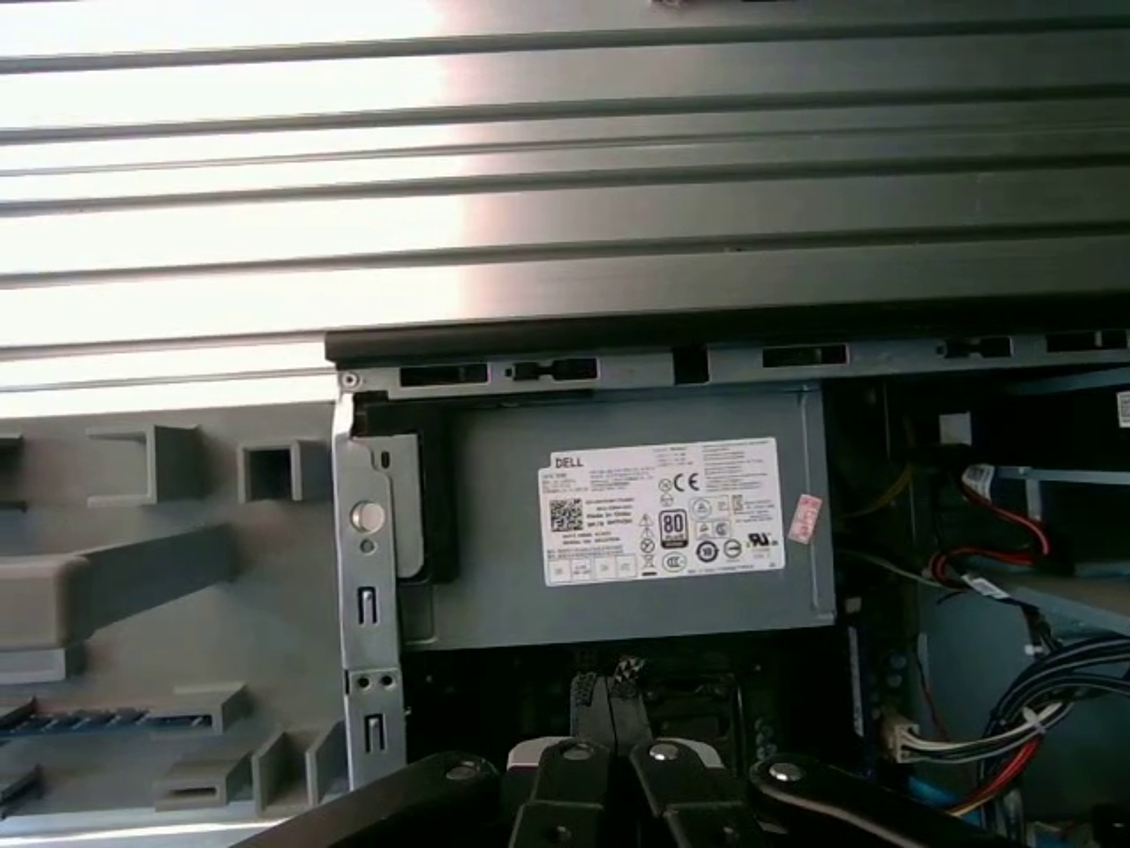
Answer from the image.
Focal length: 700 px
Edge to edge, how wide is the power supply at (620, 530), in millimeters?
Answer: 78 millimeters
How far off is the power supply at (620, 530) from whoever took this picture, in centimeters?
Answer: 22 centimeters
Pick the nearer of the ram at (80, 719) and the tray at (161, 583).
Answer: The tray
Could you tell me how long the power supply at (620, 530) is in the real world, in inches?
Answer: 4 inches
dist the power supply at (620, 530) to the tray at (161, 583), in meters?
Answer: 0.21 meters
